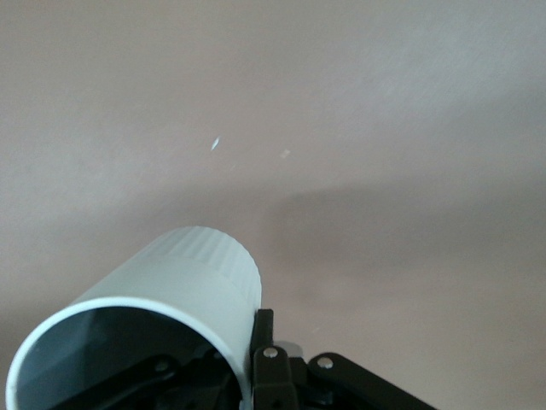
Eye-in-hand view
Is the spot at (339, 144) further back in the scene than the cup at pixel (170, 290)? Yes.
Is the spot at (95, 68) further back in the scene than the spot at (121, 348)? Yes.
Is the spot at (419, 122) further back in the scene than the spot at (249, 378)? Yes.
